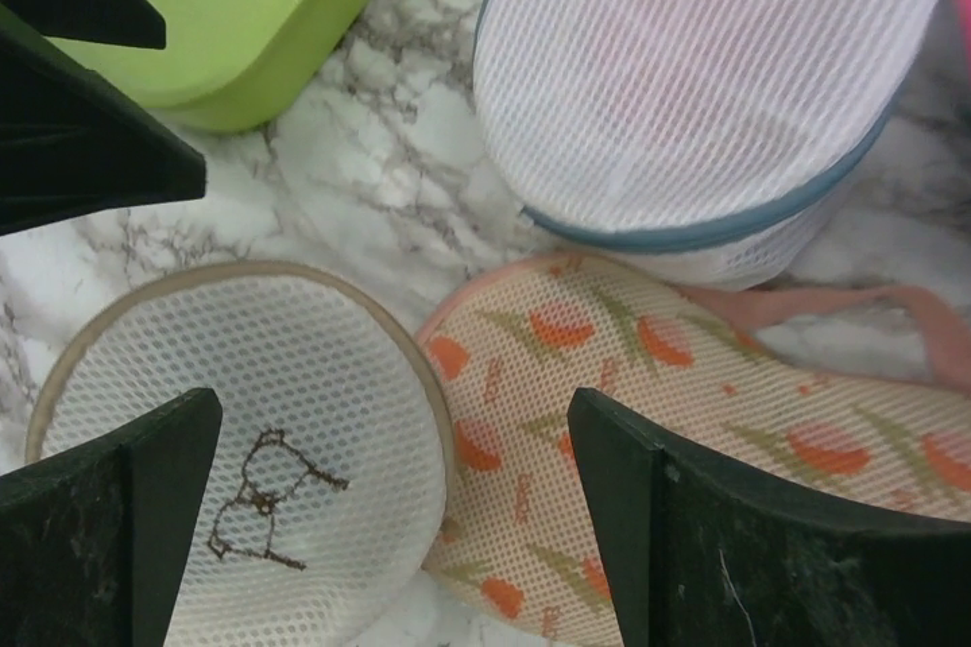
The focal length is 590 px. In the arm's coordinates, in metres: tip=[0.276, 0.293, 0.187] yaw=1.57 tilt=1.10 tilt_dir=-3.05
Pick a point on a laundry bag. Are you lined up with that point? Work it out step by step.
Laundry bag: pixel (684, 115)
Going straight down, the gripper lands at: (434, 418)
Error right in the picture ≈ 0.096 m
Error up in the picture ≈ 0.106 m
Picture right, in the arm's axes = (cos(yaw), sin(yaw)) = (cos(1.57), sin(1.57)) = (0.001, 1.000)
Picture up, in the arm's axes = (-sin(yaw), cos(yaw)) = (-1.000, 0.001)
Move = error right × picture right + error up × picture up = 0.096 × (0.001, 1.000) + 0.106 × (-1.000, 0.001) = (-0.106, 0.096) m
New position = tip + move = (0.276, 0.293) + (-0.106, 0.096) = (0.170, 0.389) m
Length of the move = √((-0.106)² + 0.096²) = 0.143 m
Lined up (within 0.02 m)? 0.143 ≥ 0.02, so no
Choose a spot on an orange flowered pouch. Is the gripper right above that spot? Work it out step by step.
Orange flowered pouch: pixel (561, 324)
Going straight down, the gripper lands at: (434, 418)
Error right in the picture ≈ 0.053 m
Error up in the picture ≈ 0.046 m
Picture right, in the arm's axes = (cos(yaw), sin(yaw)) = (cos(1.57), sin(1.57)) = (0.001, 1.000)
Picture up, in the arm's axes = (-sin(yaw), cos(yaw)) = (-1.000, 0.001)
Move = error right × picture right + error up × picture up = 0.053 × (0.001, 1.000) + 0.046 × (-1.000, 0.001) = (-0.046, 0.053) m
New position = tip + move = (0.276, 0.293) + (-0.046, 0.053) = (0.230, 0.346) m
Length of the move = √((-0.046)² + 0.053²) = 0.070 m
Lined up (within 0.02 m)? 0.070 ≥ 0.02, so no
